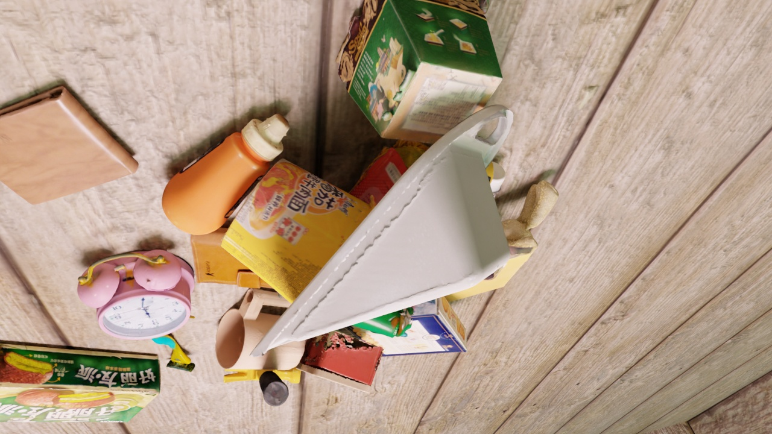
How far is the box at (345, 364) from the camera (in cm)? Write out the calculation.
Endpoints: (306, 343), (377, 367)
Actual size ≈ 11.1 cm
Size in the image = sqrt((377 - 306)^2 + (367 - 343)^2) = 75 px
Focal length ≈ 550 px
Distance = focal length * actual size / size in the image = 550 * 11.1 / 75 = 81.4 cm
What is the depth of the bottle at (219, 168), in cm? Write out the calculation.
Endpoints: (282, 115), (173, 224)
Actual size ≈ 15.0 cm
Size in the image = sqrt((282 - 173)^2 + (224 - 115)^2) = 154 px
Distance = focal length * actual size / size in the image = 550 * 15.0 / 154 = 53.6 cm
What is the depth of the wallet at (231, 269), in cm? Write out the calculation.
Endpoints: (190, 236), (270, 288)
Actual size ≈ 11.7 cm
Size in the image = sqrt((270 - 190)^2 + (288 - 236)^2) = 95 px
Distance = focal length * actual size / size in the image = 550 * 11.7 / 95 = 67.7 cm
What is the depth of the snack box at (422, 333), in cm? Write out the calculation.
Endpoints: (352, 331), (463, 324)
Actual size ≈ 17.7 cm
Size in the image = sqrt((463 - 352)^2 + (331 - 324)^2) = 111 px
Distance = focal length * actual size / size in the image = 550 * 17.7 / 111 = 87.7 cm
